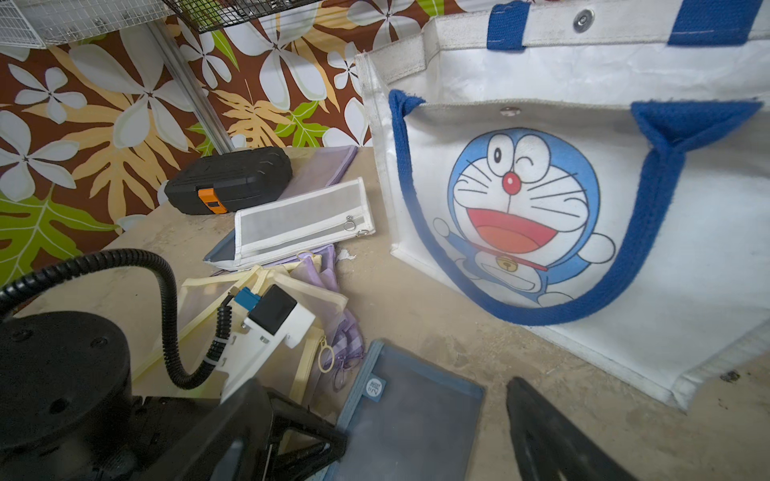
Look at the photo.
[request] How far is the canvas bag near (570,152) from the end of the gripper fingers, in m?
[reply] about 0.177 meters
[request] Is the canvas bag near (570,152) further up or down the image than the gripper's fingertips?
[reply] up
